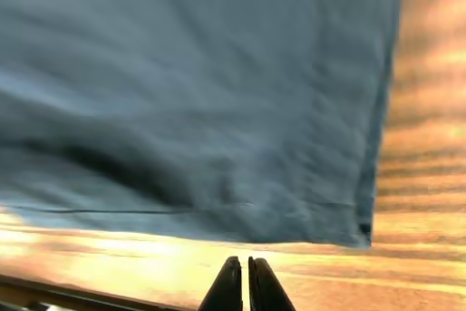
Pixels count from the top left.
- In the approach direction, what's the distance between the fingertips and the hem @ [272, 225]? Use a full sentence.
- Along where the gripper points, the separation between its tips and the hem @ [272, 225] is 1.9 centimetres.
